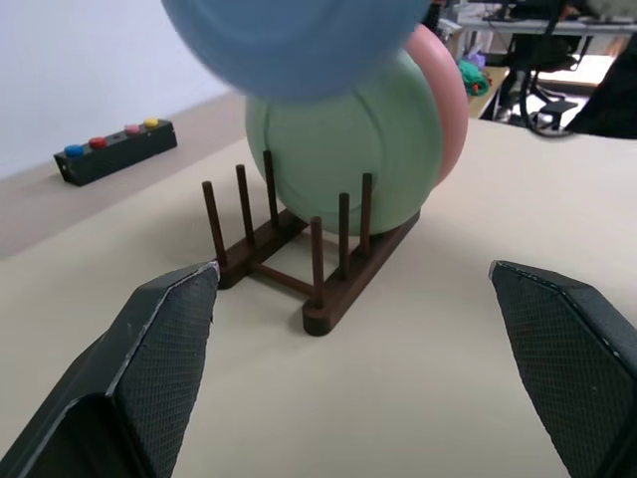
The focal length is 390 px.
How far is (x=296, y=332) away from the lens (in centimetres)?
30.0

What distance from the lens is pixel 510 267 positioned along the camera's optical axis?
0.311ft

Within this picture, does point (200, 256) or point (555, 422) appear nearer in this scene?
point (555, 422)

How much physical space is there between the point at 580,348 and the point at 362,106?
259 mm

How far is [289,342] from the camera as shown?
0.291m

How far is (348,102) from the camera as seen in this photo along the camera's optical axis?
30.1cm

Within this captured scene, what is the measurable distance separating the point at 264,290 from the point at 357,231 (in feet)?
0.330

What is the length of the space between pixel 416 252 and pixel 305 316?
0.473ft

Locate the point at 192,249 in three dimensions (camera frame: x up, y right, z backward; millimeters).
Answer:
(-9, -127, -396)

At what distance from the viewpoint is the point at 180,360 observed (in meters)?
0.076

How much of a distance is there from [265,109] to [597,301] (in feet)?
1.056

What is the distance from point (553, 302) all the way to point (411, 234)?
33.5 centimetres

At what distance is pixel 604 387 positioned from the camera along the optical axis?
0.062 m

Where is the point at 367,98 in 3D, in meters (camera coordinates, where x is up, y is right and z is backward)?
(0.106, 0.037, -0.292)

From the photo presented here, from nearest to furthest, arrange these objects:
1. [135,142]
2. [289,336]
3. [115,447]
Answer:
1. [115,447]
2. [289,336]
3. [135,142]

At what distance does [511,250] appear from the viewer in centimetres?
37.7

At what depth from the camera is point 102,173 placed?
55.1 cm

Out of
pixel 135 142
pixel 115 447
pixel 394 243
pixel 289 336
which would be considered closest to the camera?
pixel 115 447

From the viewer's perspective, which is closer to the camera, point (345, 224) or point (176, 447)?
point (176, 447)

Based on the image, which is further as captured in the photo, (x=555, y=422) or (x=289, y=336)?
(x=289, y=336)

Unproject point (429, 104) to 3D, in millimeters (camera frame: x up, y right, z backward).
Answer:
(100, 81, -287)

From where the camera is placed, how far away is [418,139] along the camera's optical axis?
0.299 meters
